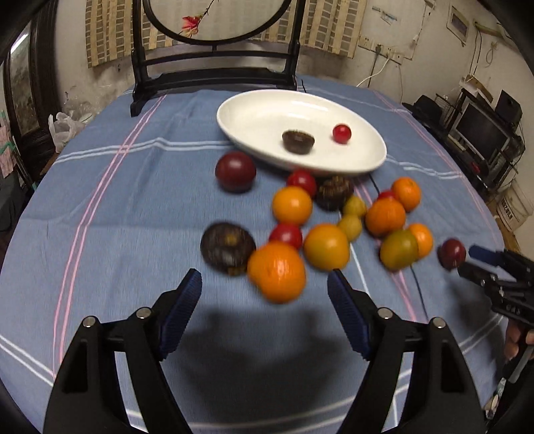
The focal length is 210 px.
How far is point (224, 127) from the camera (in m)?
0.226
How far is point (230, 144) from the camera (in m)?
0.268
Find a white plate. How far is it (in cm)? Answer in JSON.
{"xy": [254, 118], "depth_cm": 30.6}
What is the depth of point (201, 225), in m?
0.184
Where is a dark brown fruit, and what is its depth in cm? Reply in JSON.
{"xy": [297, 142], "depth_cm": 24.1}
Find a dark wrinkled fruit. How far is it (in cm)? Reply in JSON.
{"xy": [227, 246], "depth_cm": 15.1}
